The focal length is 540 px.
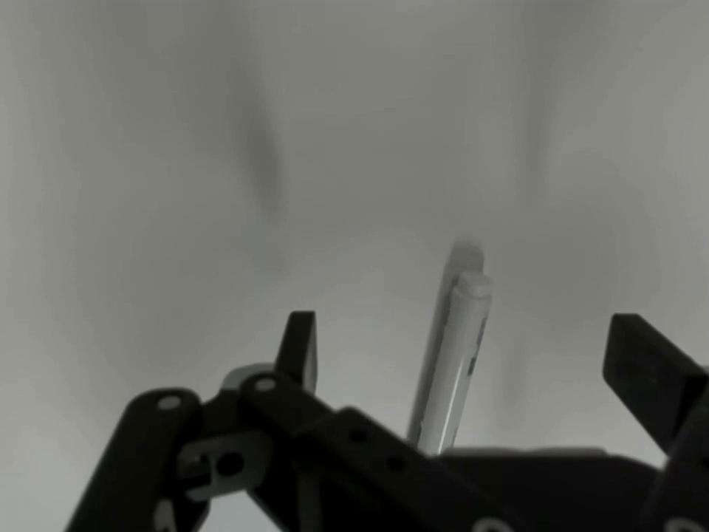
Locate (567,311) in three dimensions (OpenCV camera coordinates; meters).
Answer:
(0.085, 0.018, 0.214)

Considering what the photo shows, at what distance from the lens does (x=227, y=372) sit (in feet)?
0.702

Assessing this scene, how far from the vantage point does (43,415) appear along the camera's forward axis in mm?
216

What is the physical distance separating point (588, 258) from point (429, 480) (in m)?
0.153

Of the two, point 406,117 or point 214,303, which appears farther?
point 214,303

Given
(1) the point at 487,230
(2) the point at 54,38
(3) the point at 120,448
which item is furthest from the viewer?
(1) the point at 487,230

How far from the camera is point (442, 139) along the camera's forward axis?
0.610 ft

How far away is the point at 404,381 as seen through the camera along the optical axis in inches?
8.68

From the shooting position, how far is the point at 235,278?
0.656 feet

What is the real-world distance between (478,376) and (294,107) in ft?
0.421

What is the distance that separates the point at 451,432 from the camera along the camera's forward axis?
216 millimetres

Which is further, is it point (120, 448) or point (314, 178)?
point (314, 178)

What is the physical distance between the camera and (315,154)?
185 millimetres

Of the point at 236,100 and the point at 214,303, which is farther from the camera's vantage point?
the point at 214,303

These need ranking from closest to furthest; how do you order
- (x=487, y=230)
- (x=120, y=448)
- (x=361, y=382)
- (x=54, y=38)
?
1. (x=120, y=448)
2. (x=54, y=38)
3. (x=487, y=230)
4. (x=361, y=382)

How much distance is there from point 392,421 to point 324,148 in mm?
117

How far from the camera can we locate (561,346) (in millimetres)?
219

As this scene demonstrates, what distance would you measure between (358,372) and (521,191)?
9.4 centimetres

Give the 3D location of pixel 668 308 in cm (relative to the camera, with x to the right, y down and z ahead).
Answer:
(12.6, 1.7, 21.6)

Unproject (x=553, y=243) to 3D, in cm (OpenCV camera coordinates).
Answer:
(7.5, -0.8, 20.3)

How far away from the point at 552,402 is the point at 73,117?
0.211 meters

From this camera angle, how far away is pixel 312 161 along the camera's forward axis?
0.186m

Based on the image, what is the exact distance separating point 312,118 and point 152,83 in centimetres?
5.1
